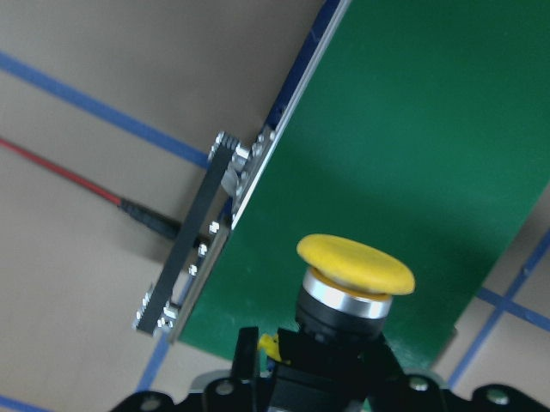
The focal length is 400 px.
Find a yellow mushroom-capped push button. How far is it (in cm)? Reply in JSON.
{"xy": [357, 266], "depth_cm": 12.5}
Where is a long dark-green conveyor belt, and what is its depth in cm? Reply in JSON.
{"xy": [413, 150], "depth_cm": 21.4}
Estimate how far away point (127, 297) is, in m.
0.298
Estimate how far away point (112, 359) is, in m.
0.310
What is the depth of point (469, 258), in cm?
23.1
